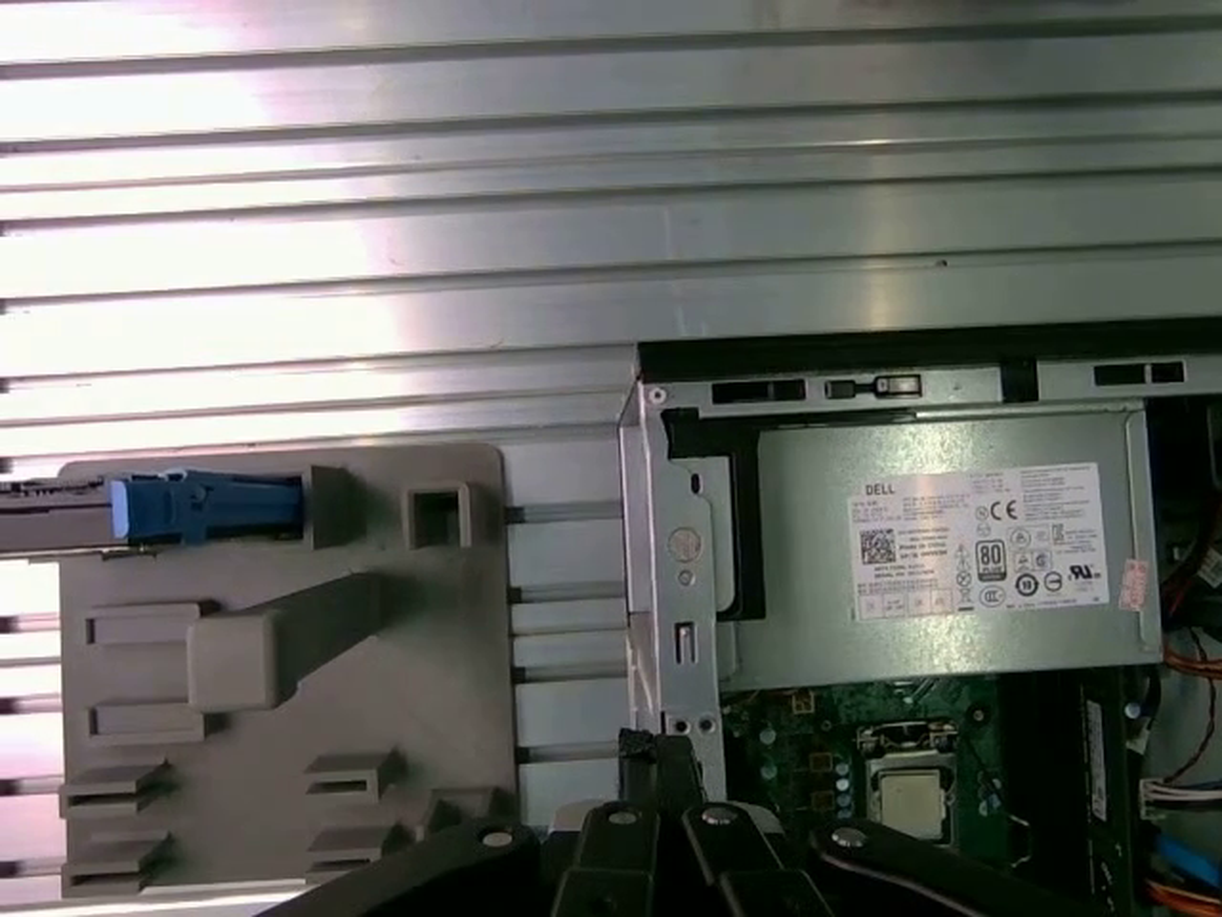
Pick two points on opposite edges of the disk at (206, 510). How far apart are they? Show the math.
Real span ≈ 2.4 cm
Edge pixels: (204, 471), (209, 542)
Span in the image = sqrt((209 - 204)^2 + (542 - 471)^2) = 71 px
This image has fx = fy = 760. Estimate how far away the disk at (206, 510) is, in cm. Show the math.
Distance from the camera = focal length * real span / span in the image = 760 * 2.4 / 71 = 25.7 cm
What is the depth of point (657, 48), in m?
0.388
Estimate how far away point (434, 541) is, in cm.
35.5
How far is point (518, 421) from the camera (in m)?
0.380
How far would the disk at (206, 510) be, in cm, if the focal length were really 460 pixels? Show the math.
Distance from the camera = focal length * real span / span in the image = 460 * 2.4 / 71 = 15.5 cm
